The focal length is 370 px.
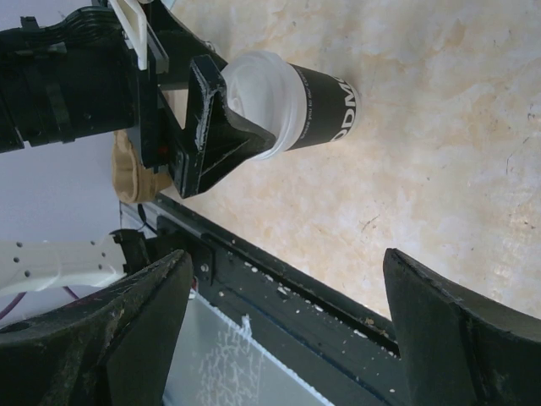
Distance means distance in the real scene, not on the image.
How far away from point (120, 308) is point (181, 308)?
0.05 m

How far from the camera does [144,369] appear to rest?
4.06 inches

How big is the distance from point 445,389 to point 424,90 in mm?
286

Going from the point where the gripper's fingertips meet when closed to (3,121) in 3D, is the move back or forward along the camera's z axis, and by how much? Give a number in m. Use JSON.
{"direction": "forward", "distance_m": 0.038}

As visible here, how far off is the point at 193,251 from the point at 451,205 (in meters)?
0.46

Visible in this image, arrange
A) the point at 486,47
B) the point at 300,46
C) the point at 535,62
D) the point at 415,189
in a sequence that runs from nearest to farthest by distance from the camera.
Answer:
the point at 535,62 → the point at 486,47 → the point at 415,189 → the point at 300,46

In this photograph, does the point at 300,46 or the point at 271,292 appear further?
the point at 271,292

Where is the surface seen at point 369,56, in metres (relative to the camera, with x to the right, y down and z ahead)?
(0.097, -0.143, 0.350)

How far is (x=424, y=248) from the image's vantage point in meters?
0.34

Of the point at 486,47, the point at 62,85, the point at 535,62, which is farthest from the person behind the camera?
the point at 486,47

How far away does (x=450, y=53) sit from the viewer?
0.961ft

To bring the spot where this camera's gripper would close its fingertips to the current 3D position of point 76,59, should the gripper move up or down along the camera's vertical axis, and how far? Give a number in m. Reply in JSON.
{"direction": "up", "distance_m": 0.094}

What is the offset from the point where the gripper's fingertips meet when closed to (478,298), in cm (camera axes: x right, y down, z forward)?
(4.8, 0.3, -5.7)

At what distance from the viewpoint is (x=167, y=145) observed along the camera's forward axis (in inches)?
9.38

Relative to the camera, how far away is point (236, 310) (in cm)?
58.6

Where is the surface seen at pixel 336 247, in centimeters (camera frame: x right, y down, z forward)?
(7.7, 5.1, 42.0)

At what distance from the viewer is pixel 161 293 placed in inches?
4.54

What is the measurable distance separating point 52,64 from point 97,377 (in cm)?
16.7

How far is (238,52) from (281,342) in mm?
404

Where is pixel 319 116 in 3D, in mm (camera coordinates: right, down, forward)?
(44, -75, 316)

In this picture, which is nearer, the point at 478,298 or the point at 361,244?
the point at 478,298

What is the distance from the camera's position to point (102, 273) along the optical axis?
1.708 ft

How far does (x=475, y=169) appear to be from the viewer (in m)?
0.29

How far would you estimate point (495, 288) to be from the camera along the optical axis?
0.959ft

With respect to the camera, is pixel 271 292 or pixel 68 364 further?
pixel 271 292

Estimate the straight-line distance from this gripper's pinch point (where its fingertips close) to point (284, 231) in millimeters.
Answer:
334
